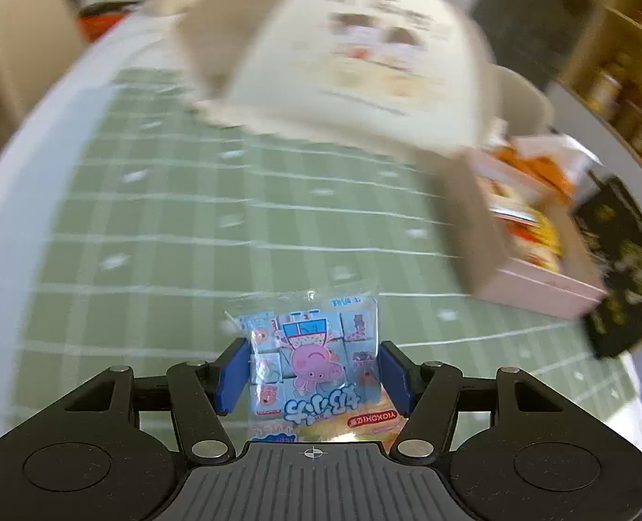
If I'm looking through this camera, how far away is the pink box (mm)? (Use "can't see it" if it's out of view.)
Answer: 314 mm
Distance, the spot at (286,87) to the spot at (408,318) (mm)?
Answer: 311 mm
